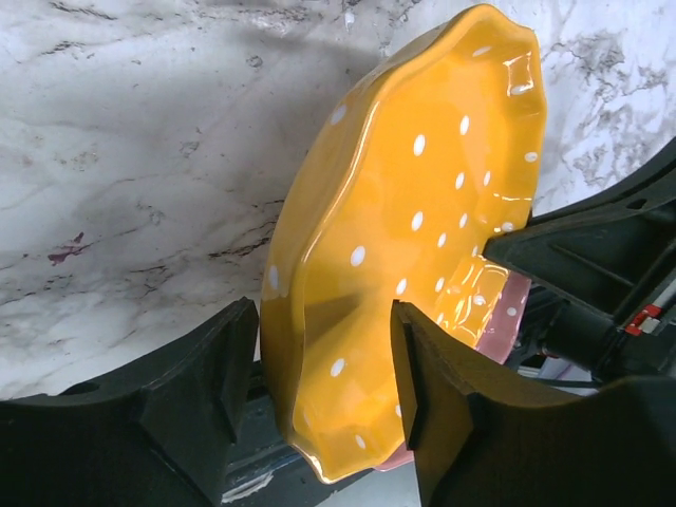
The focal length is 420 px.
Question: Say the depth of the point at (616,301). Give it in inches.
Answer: Approximately 9 in

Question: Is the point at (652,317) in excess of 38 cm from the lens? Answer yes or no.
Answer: No

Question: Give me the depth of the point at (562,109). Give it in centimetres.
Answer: Approximately 34 cm

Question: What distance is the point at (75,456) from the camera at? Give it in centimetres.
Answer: Approximately 5 cm

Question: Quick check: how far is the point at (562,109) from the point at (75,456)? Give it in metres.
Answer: Approximately 0.39 m

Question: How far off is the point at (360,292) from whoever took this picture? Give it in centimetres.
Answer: Approximately 15 cm

